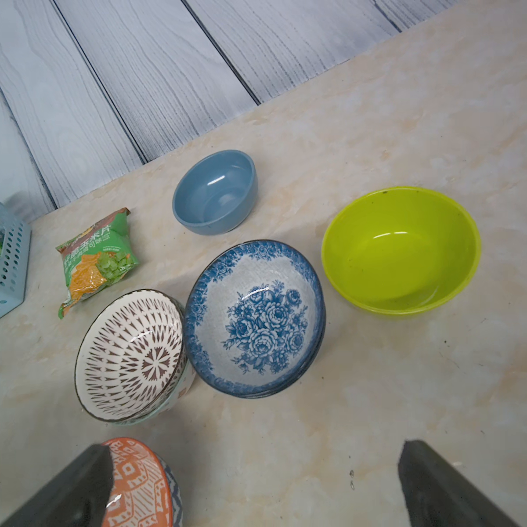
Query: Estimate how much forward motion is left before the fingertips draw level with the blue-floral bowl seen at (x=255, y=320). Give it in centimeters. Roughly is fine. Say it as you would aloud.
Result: sixteen centimetres
